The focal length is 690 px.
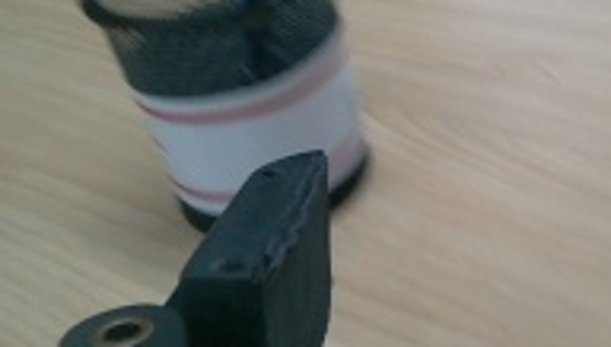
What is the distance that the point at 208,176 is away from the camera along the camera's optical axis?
0.264 metres

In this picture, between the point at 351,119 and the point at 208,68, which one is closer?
the point at 208,68

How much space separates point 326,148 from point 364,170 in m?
0.039

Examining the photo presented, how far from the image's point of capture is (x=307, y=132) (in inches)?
10.12

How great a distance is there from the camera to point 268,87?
24.1 cm

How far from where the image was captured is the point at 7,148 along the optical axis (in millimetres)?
379

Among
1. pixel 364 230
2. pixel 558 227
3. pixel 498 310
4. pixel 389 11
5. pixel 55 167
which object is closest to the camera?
pixel 498 310

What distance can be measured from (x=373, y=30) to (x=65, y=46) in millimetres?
195

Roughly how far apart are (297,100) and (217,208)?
2.18 inches

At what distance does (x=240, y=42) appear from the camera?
0.758ft

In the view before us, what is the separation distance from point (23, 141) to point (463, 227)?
23.6 centimetres

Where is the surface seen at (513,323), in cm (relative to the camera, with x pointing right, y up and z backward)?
(6.9, -5.0, -22.1)

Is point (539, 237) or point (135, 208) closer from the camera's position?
point (539, 237)

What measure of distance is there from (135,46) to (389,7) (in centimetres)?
21.6

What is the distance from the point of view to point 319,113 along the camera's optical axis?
0.258m

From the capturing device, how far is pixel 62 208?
32.8 cm

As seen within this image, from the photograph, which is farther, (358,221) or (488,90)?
(488,90)

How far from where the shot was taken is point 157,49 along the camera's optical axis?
0.234 metres

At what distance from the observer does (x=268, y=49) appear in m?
0.235

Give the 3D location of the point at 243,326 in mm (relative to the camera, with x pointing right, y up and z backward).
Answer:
(-6, -15, -72)

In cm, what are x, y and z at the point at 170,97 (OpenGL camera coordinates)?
(-4.4, 2.6, -24.5)

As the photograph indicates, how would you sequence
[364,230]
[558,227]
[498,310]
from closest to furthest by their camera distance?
[498,310] → [558,227] → [364,230]

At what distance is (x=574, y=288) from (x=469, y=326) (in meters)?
0.039
